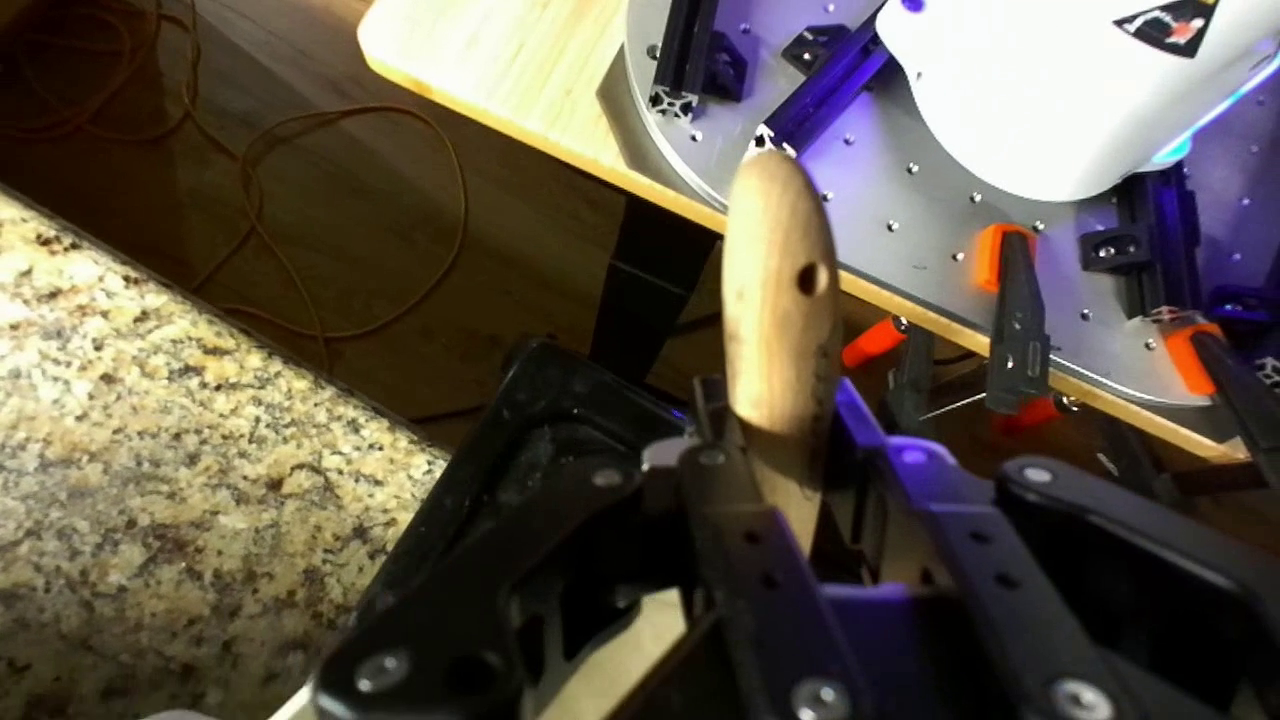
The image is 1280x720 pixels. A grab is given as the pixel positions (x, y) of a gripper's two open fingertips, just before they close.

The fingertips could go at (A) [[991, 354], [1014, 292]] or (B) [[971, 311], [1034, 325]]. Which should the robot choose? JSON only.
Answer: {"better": "B", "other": "too_narrow"}

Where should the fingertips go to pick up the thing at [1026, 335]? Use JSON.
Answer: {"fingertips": [[950, 303], [1057, 338]]}

